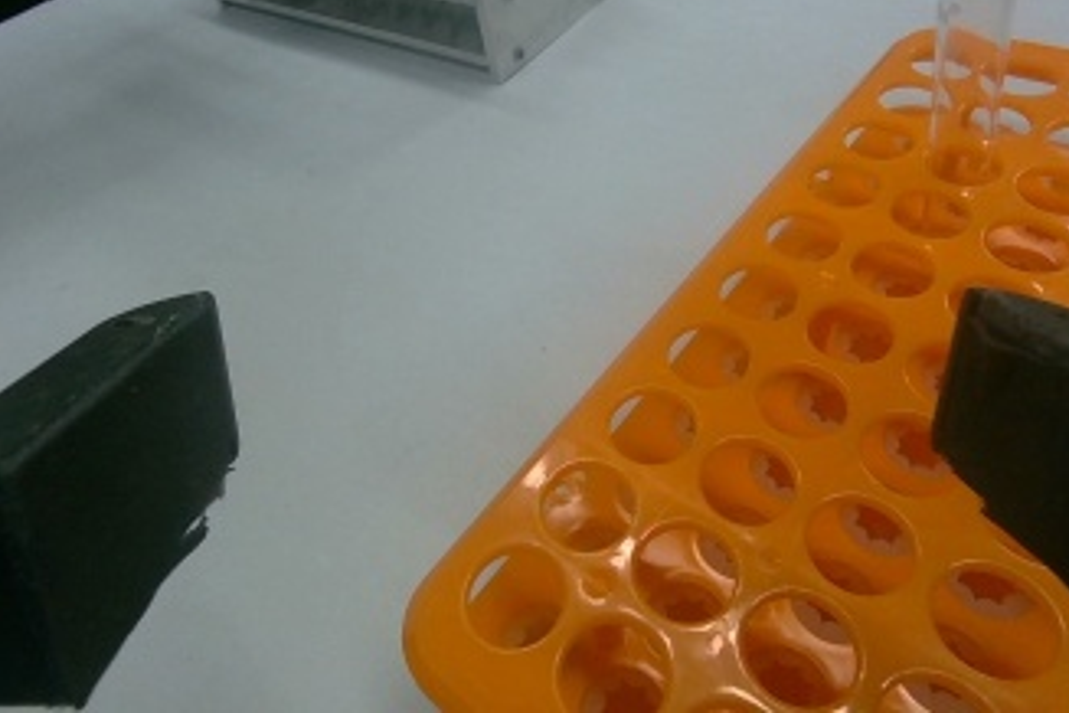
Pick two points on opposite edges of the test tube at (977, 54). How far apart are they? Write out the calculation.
Real span ≈ 1.5 cm
Edge pixels: (935, 50), (1004, 58)
Apparent span = √((1004 - 935)² + (58 - 50)²) = 69 px
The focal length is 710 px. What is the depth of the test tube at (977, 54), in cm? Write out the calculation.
Depth = focal length × real span / apparent span = 710 × 1.5 / 69 = 15.4 cm
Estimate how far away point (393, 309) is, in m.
0.255
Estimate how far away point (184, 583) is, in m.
0.198
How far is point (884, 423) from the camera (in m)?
0.142
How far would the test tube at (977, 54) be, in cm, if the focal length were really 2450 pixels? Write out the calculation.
Depth = focal length × real span / apparent span = 2450 × 1.5 / 69 = 53.3 cm
